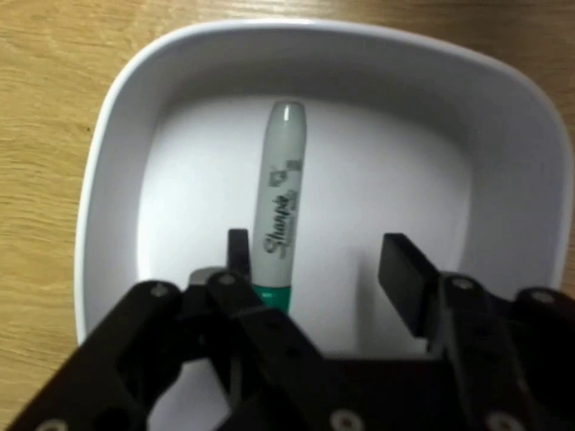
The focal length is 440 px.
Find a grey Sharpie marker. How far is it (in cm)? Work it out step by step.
Pixel: (280, 192)
Edge pixels: (257, 203), (298, 207)
Size in the image = √((298 - 257)² + (207 - 203)²) = 41 px
Physical size ≈ 1.9 cm
Depth = focal length · physical size / size in the image = 440 · 1.9 / 41 = 20.4 cm
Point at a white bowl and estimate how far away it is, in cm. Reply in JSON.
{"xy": [112, 179], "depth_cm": 19.4}
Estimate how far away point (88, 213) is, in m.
0.180
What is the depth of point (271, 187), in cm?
20.3
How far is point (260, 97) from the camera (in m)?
0.206
